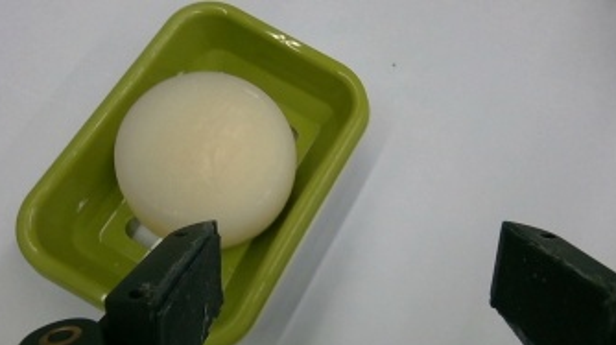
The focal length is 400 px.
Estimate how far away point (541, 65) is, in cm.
22.5
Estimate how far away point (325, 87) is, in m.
0.178
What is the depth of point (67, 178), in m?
0.151
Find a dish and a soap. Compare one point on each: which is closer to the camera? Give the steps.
Dish: at (338, 102), depth ≈ 17.8 cm
Soap: at (203, 170), depth ≈ 14.1 cm
Comparison: 14.1 < 17.8
Closer: soap
